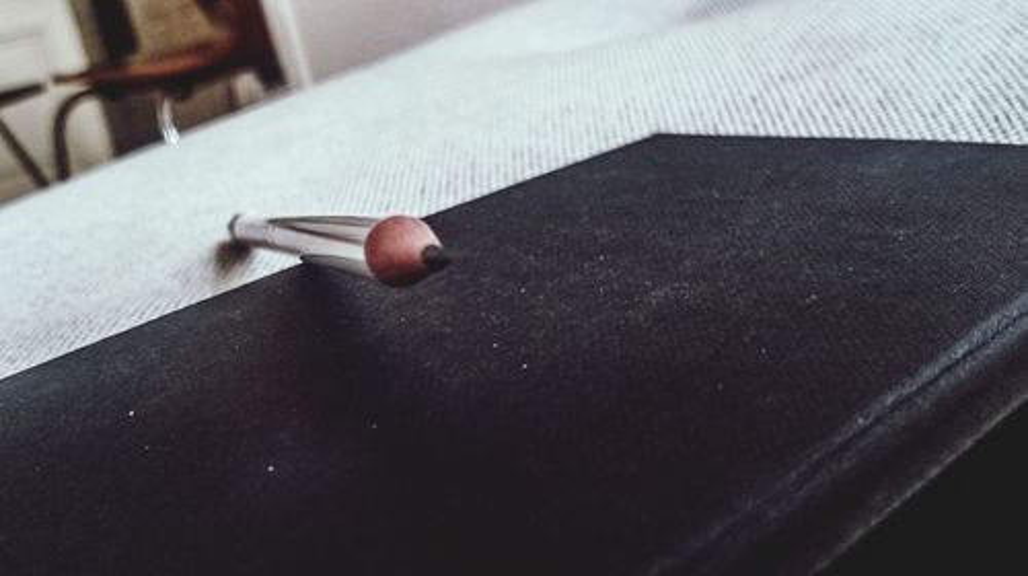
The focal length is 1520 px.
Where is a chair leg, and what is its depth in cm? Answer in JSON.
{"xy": [62, 132], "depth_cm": 380.0}
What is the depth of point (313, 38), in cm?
304.6
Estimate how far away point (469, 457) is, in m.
0.607
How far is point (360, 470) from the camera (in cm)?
61.4
